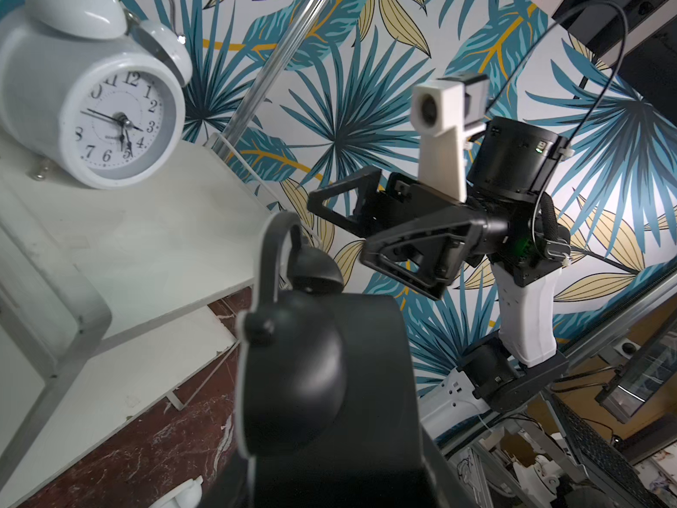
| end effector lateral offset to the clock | left: 11.8 cm |
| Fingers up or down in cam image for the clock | up |
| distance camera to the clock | 13.7 cm |
